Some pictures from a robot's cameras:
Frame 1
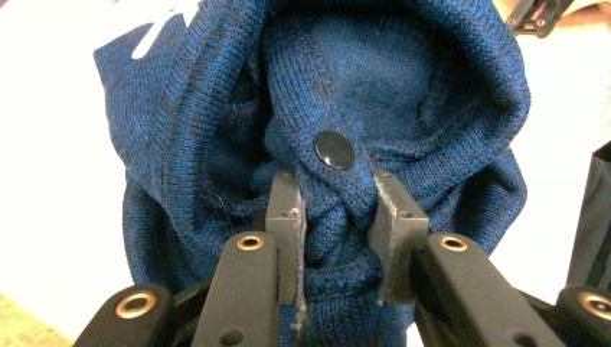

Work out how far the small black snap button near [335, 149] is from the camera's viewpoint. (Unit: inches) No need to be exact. 4
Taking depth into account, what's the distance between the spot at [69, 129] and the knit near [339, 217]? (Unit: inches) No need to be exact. 12
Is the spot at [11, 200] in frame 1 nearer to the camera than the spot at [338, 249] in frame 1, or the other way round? spot at [338, 249] in frame 1
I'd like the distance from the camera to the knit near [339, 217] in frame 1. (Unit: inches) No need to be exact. 4
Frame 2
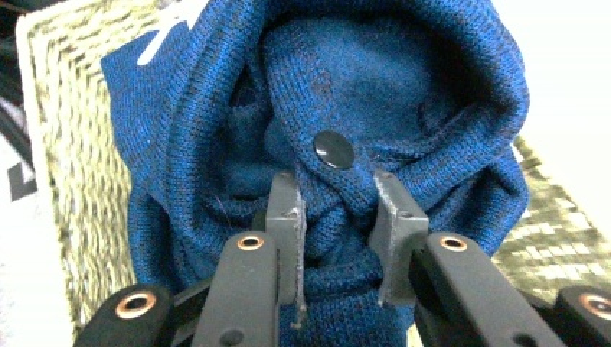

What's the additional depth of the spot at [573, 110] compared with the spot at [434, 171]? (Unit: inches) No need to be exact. 8
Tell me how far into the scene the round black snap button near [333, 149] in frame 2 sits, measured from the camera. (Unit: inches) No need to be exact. 4
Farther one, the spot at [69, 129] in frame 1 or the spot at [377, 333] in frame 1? spot at [69, 129] in frame 1
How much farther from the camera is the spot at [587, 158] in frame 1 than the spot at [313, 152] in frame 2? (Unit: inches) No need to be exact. 8
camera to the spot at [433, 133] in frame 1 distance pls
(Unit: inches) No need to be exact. 4
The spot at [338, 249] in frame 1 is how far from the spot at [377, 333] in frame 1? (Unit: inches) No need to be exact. 1
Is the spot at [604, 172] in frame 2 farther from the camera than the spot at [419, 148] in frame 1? Yes.
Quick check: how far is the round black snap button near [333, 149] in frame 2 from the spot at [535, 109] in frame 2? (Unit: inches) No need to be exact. 12
